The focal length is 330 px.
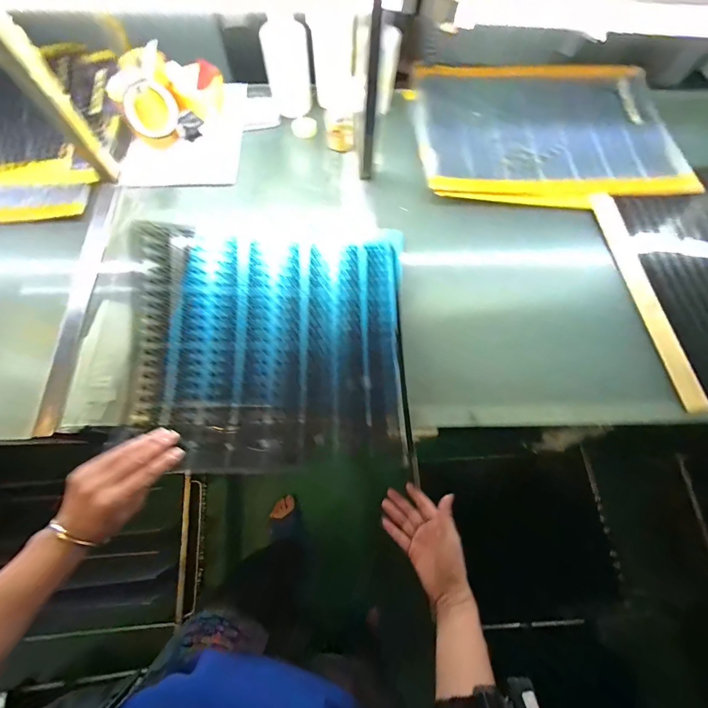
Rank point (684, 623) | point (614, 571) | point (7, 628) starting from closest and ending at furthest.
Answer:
point (7, 628) < point (614, 571) < point (684, 623)

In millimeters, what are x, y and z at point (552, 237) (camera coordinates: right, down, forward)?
(428, -250, 711)

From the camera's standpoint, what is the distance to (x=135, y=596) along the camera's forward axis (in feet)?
2.720

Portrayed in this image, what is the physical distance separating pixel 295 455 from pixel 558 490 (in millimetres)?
942

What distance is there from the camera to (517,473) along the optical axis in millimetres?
1051

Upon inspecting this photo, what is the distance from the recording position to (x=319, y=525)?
1.204 m

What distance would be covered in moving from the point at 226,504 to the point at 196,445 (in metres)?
0.990

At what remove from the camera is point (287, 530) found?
1.170 metres

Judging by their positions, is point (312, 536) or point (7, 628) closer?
point (7, 628)

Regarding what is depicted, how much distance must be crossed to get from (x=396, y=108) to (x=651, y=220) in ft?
1.954

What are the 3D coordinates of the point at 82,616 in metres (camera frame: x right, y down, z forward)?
(-0.624, 0.602, 0.757)

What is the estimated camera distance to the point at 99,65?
734 mm

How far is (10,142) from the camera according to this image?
0.692 metres

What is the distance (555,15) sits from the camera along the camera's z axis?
0.444m

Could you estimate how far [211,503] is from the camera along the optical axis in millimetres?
1239

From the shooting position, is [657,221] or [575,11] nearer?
[575,11]

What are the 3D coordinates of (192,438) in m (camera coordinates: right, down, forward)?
(-0.210, 0.109, 0.429)

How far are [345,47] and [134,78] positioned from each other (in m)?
0.395

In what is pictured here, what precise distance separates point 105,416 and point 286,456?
31.8 cm

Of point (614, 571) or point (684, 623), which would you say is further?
point (684, 623)

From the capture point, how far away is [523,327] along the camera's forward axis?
0.701 m

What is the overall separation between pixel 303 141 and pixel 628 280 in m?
0.708

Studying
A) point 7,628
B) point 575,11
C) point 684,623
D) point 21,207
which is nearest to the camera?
point 7,628
